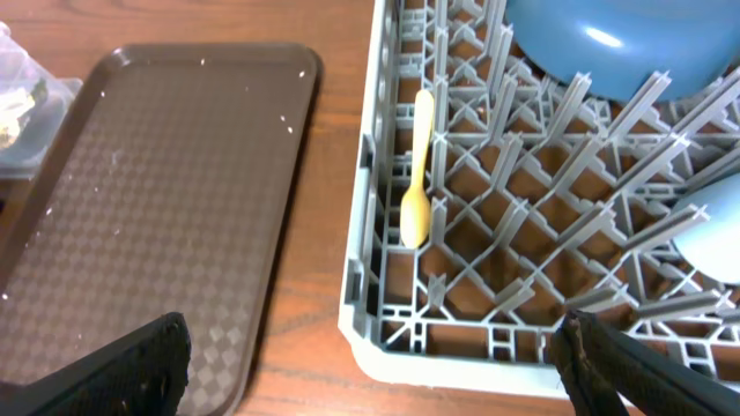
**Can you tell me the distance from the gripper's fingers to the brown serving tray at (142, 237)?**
about 366 mm

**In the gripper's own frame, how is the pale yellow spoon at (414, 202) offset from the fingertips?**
right 39 mm, down 59 mm and forward 221 mm

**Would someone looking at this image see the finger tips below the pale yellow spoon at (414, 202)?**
yes

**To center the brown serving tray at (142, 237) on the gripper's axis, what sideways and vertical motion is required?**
left 230 mm and down 116 mm

